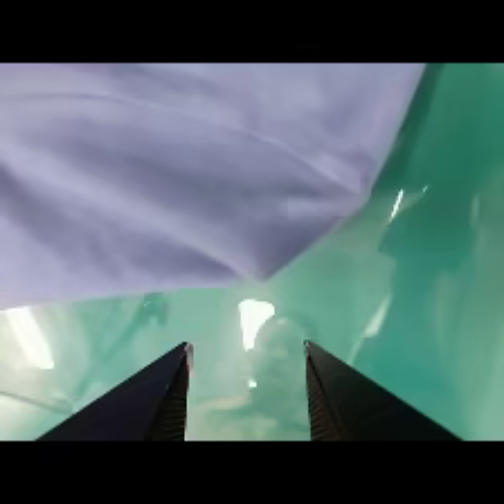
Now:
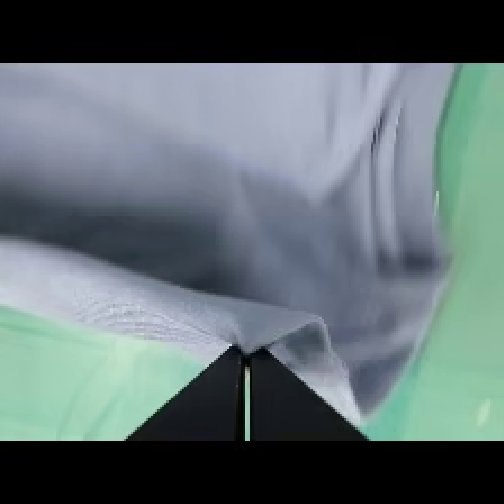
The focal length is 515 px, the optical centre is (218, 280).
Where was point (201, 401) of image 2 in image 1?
on the gripper
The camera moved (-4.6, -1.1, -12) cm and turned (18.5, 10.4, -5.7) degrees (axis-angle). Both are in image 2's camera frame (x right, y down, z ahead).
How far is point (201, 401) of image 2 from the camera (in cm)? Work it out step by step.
Same point in image 1: it moves with the camera, so can't triangulate
Depth by eye ≈ 12.1 cm
